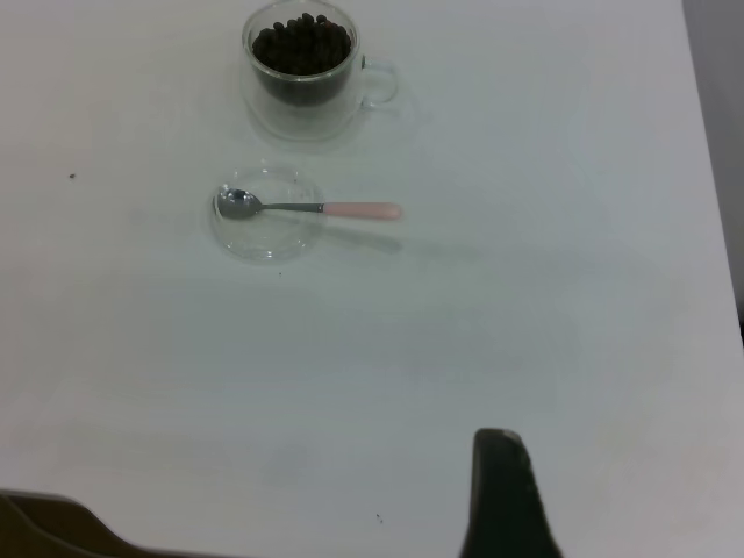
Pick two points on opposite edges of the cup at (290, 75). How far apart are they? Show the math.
Real size ≈ 11.2 cm
Endpoints: (246, 102), (358, 35)
Apparent size = √((358 − 246)² + (102 − 35)²) = 131 px
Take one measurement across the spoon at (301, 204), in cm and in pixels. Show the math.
Real size ≈ 13.5 cm
Endpoints: (217, 204), (394, 204)
Apparent size = 394 − 217 = 177 px
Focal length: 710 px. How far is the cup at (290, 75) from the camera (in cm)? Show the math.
Distance = focal length × real size / apparent size = 710 × 11.2 / 131 = 60.7 cm
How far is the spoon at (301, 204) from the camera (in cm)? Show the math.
Distance = focal length × real size / apparent size = 710 × 13.5 / 177 = 54.2 cm
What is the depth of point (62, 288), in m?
0.505
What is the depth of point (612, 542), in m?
0.443
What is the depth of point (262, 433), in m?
0.464
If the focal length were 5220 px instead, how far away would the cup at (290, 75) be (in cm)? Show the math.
Distance = focal length × real size / apparent size = 5220 × 11.2 / 131 = 446.3 cm
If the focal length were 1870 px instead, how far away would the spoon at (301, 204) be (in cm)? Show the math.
Distance = focal length × real size / apparent size = 1870 × 13.5 / 177 = 142.6 cm
